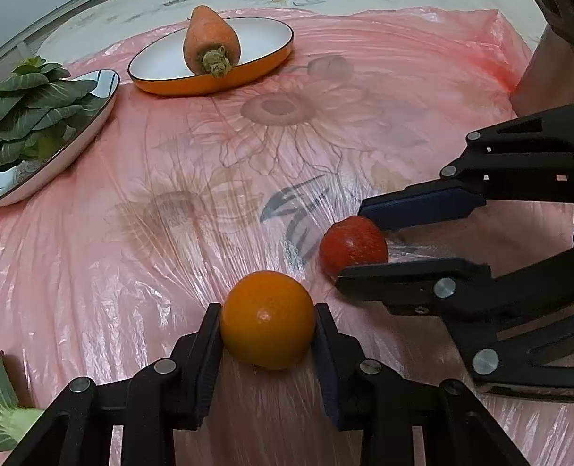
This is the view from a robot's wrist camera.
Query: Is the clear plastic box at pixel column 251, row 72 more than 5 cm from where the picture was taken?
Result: Not found.
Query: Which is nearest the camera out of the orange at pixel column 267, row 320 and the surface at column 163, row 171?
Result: The orange at pixel column 267, row 320.
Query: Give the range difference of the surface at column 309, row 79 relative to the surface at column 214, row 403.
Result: Around 11.7 cm.
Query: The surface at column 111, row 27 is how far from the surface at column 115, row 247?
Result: Around 57.4 cm.
